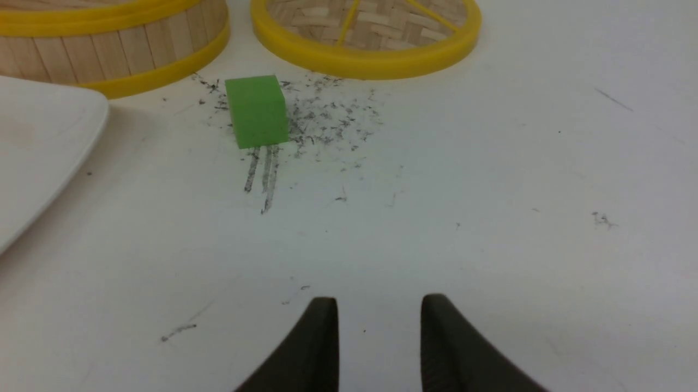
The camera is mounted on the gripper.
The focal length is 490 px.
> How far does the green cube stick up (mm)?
36 mm
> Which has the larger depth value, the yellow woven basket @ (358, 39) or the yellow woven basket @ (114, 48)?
the yellow woven basket @ (358, 39)
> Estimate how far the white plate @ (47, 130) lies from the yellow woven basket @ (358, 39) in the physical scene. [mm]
243 mm
